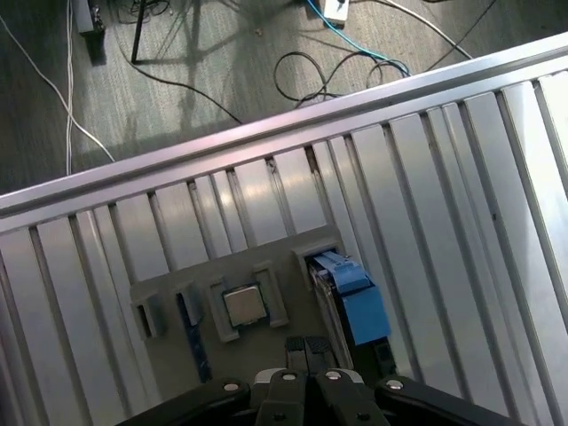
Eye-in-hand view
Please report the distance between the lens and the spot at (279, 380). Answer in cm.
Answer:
Around 11.0 centimeters
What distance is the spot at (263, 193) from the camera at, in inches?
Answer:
Around 13.6 inches
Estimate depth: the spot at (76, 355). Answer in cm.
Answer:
Around 33.6 centimeters
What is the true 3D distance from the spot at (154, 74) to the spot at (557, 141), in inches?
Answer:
Around 46.0 inches
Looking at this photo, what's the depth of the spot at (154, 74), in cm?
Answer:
Around 118.7 centimeters
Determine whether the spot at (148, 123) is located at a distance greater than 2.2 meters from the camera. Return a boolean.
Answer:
False
